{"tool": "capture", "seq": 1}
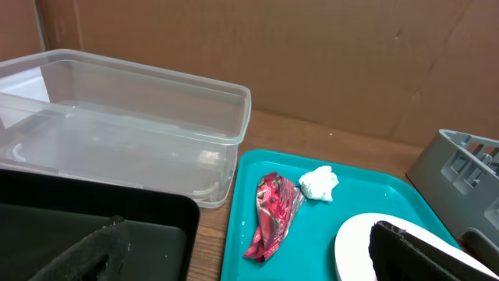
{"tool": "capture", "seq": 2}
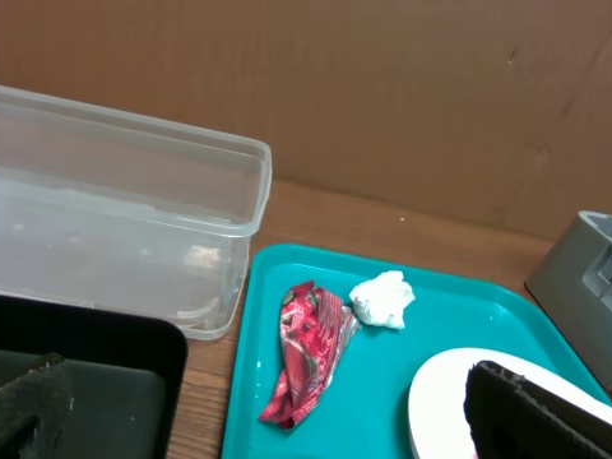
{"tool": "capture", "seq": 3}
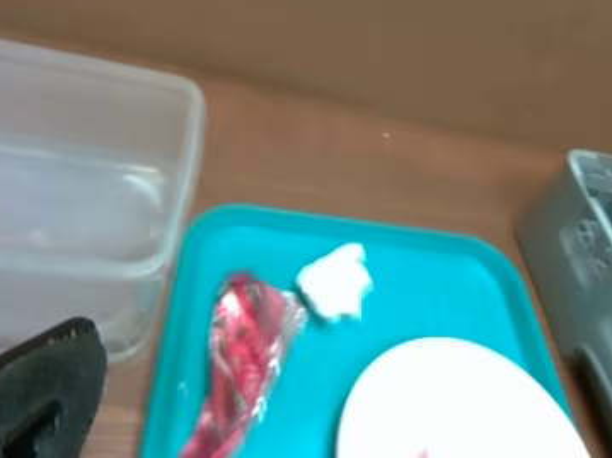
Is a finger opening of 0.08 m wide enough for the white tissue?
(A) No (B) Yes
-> (B)
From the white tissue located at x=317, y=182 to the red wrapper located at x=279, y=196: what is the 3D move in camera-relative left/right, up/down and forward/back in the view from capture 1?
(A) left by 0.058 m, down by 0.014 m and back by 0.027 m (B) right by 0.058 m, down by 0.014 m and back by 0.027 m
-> (A)
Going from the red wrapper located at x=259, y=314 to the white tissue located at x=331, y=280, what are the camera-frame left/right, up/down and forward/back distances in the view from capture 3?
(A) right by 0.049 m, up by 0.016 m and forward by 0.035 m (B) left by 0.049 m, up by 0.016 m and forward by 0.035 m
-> (A)
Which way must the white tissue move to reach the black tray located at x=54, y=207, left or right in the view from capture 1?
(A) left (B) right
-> (A)
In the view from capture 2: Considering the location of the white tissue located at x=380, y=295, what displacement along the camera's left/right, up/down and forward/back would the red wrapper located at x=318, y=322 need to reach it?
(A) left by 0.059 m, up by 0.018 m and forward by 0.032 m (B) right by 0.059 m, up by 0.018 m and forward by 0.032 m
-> (B)
